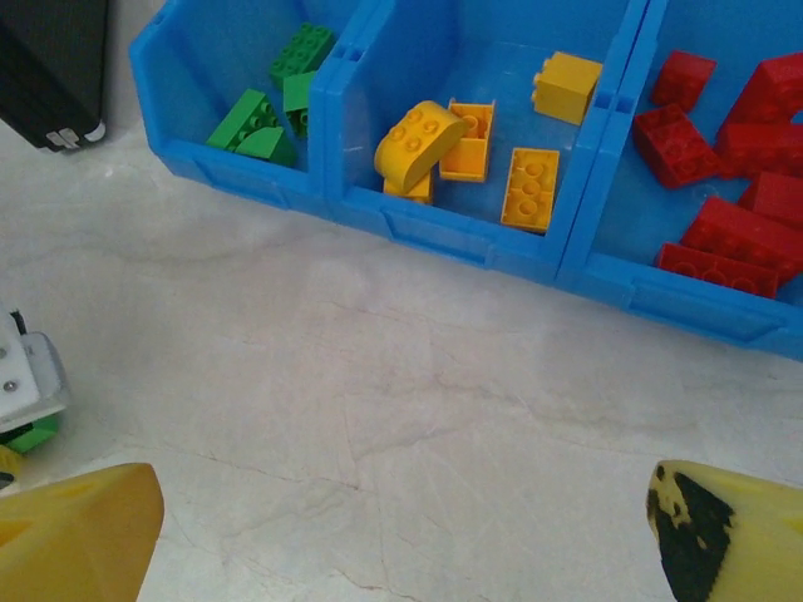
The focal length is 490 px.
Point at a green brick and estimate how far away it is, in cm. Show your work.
Location: (310, 47)
Endpoints: (277, 87), (325, 27)
Size in pixels = √((325 - 277)² + (87 - 27)²) = 77 px
Actual size ≈ 6.9 cm
Depth = focal length · actual size / size in pixels = 490 · 6.9 / 77 = 43.9 cm
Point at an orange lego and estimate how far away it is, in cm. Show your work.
Location: (428, 132)
Endpoints: (384, 177), (448, 110)
Size in pixels = √((448 - 384)² + (177 - 110)²) = 93 px
Actual size ≈ 6.1 cm
Depth = focal length · actual size / size in pixels = 490 · 6.1 / 93 = 32.1 cm
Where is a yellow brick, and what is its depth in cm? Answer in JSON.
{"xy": [567, 80], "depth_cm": 35.6}
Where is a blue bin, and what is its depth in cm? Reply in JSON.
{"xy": [629, 213], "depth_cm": 34.1}
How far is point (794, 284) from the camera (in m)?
0.298
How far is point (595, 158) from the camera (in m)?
0.243
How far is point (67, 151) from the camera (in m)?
0.457
